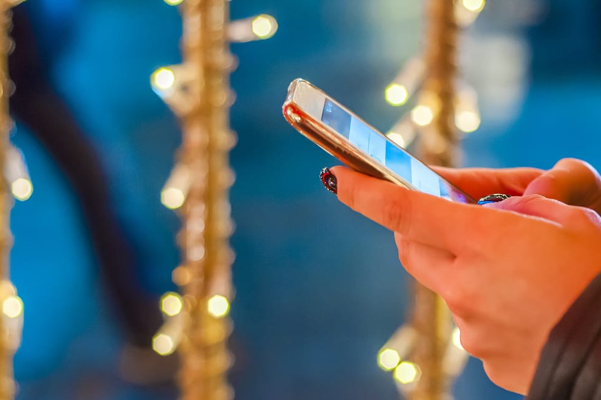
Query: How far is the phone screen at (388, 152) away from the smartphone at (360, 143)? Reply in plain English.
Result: Around 2.3 cm.
